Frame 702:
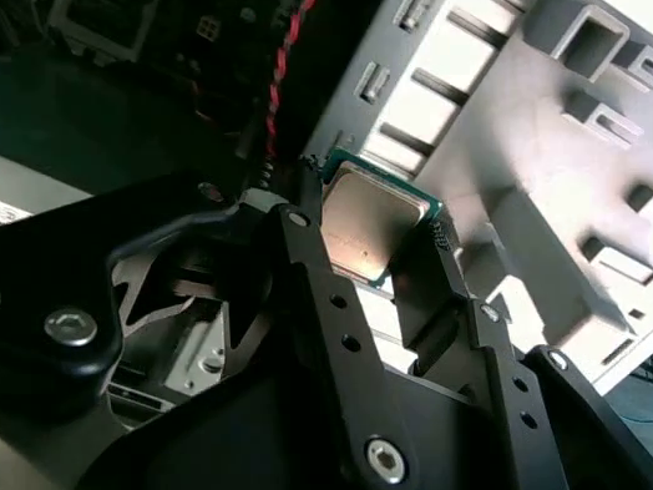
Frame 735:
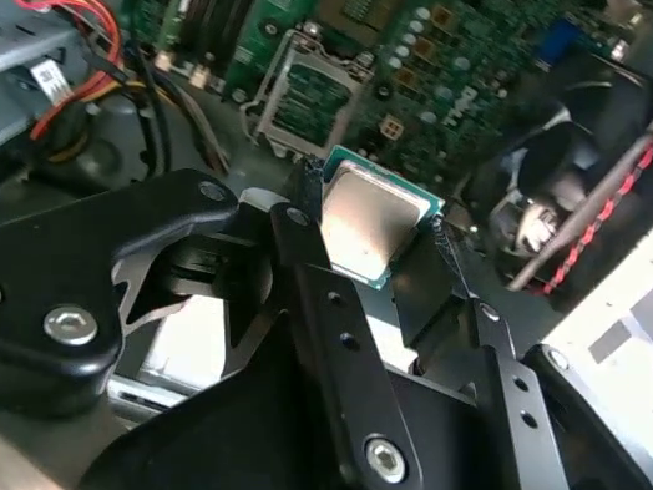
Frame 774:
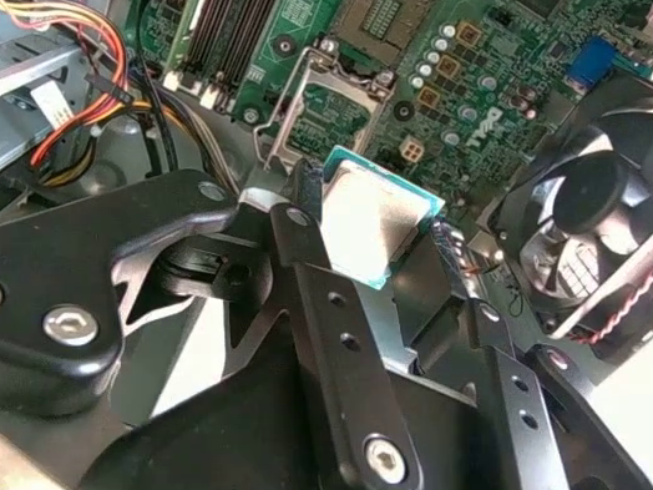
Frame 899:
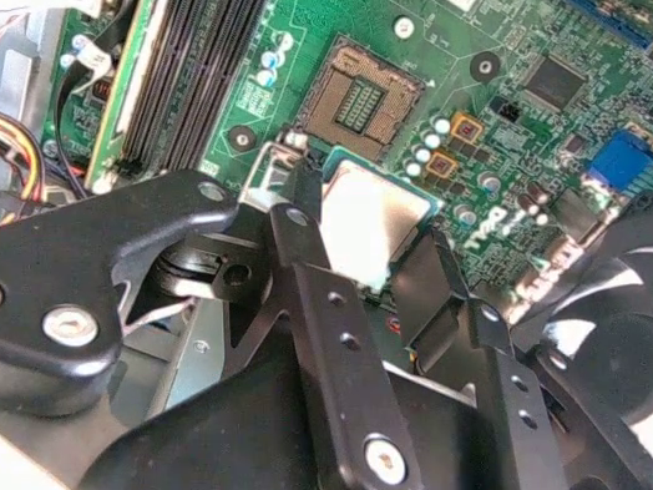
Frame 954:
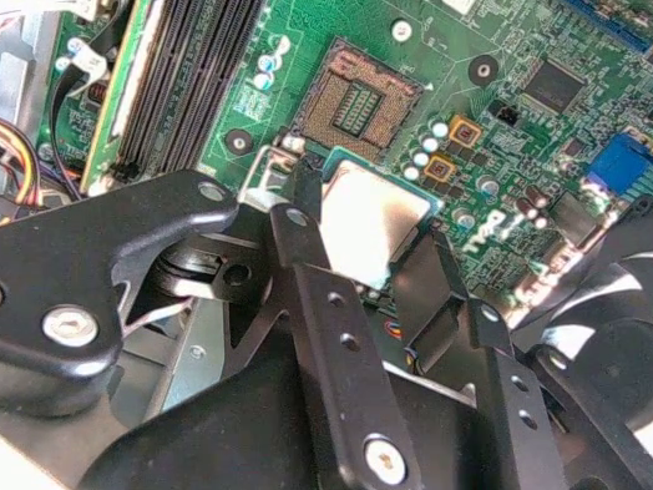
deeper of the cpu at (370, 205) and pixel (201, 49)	Pixel (201, 49).
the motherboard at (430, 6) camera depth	19 cm.
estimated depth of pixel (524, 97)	20 cm.
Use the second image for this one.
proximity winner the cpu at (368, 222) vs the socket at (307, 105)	The cpu.
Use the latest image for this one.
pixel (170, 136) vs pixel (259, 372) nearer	Pixel (259, 372).
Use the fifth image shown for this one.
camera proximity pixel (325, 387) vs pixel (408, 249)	Pixel (325, 387).
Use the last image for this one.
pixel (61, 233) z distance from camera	8 cm.
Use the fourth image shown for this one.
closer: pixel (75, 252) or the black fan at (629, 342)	Pixel (75, 252).
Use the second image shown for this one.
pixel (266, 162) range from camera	29 cm.
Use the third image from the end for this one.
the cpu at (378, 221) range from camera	15 cm.
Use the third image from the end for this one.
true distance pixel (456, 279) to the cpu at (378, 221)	3 cm.
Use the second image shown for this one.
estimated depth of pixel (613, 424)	10 cm.
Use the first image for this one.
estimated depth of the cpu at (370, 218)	15 cm.
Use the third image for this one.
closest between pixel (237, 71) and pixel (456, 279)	Pixel (456, 279).
